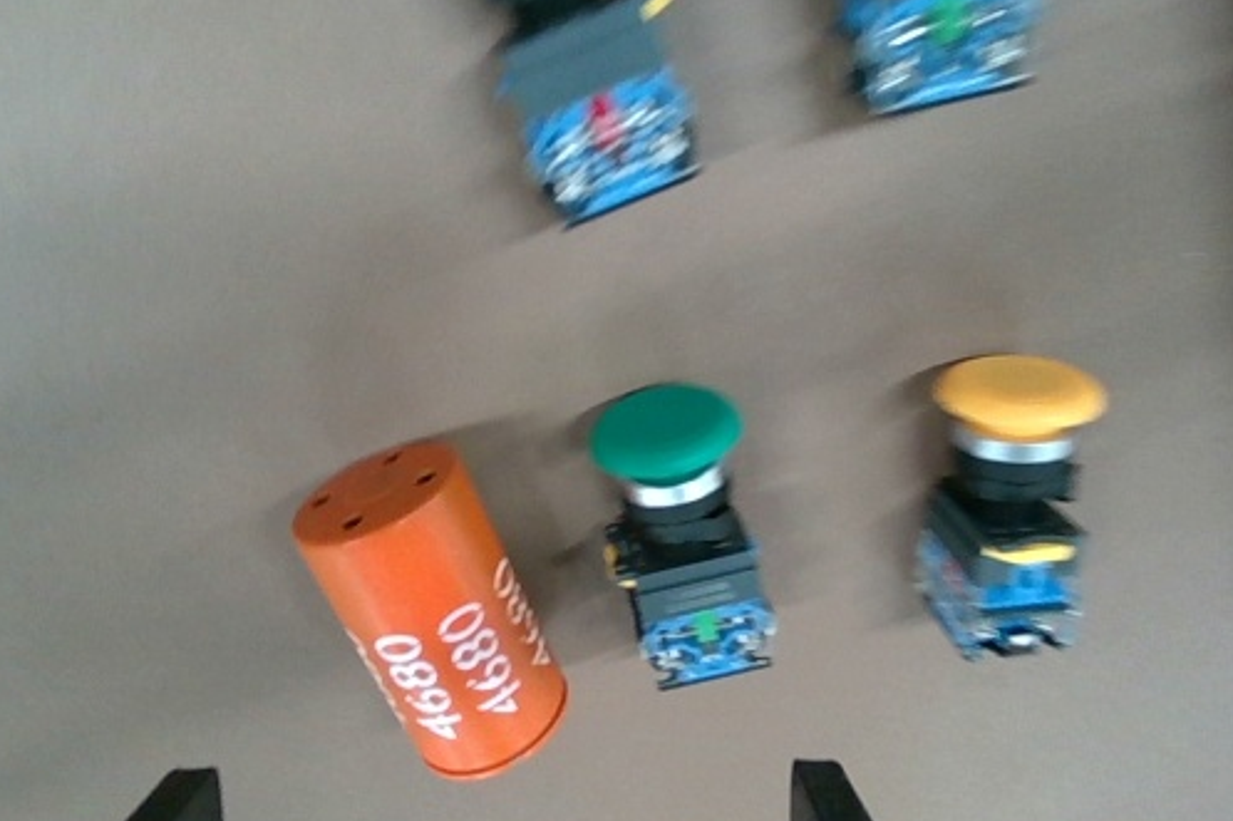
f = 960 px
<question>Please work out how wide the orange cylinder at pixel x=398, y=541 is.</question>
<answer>44 mm.</answer>
